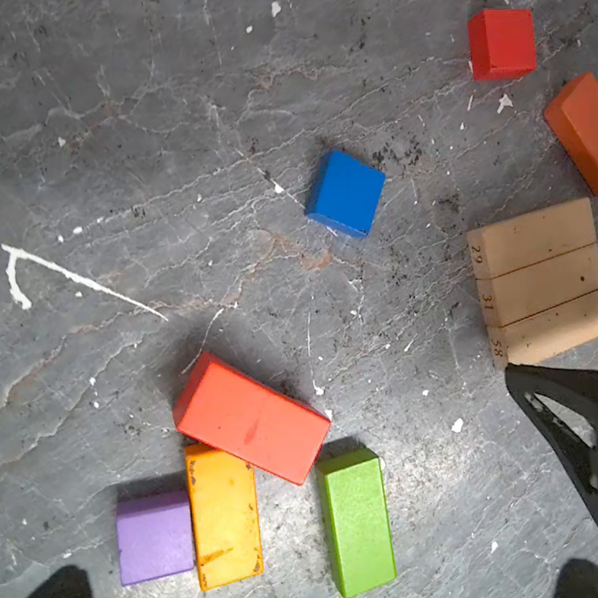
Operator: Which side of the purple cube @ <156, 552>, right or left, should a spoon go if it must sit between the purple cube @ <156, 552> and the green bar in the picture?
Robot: right
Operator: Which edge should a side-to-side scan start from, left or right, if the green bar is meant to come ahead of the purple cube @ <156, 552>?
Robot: right
